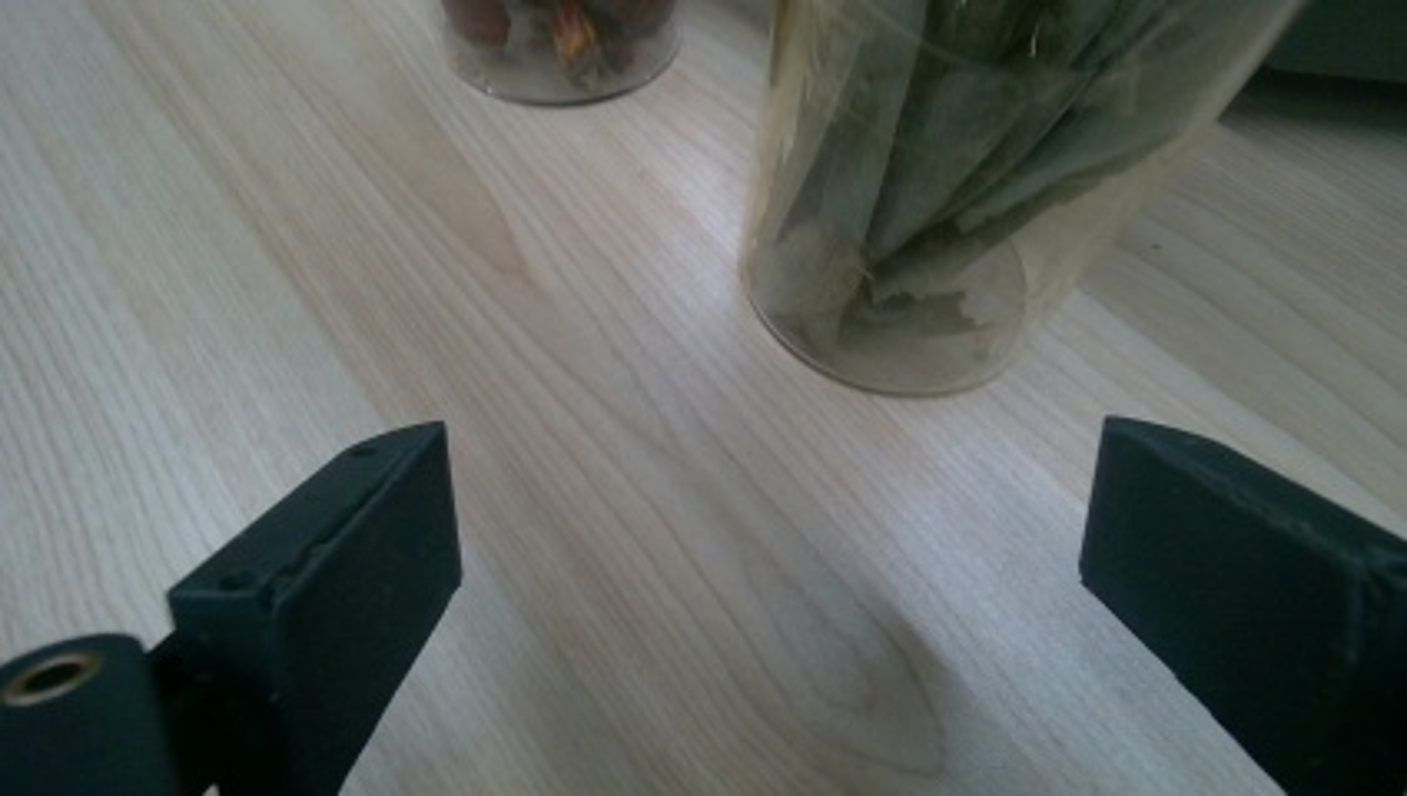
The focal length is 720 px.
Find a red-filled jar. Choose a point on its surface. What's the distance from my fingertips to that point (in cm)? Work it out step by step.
Where the fingertips would meet: at (759, 439), depth: about 11.2 cm
Red-filled jar: at (545, 51), depth: about 16.5 cm
Forward = object depth - fingertip depth = 16.5 - 11.2 = 5.3 cm
Right of the fingertips: about -4.5 cm
Down from the fingertips: about -8.6 cm
Total distance = sqrt(forward^2 + right^2 + down^2) = sqrt(5.3^2 + (-4.5)^2 + (-8.6)^2) = 11.1 cm
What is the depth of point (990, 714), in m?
0.116
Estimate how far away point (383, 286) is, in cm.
14.7
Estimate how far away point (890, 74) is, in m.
0.093
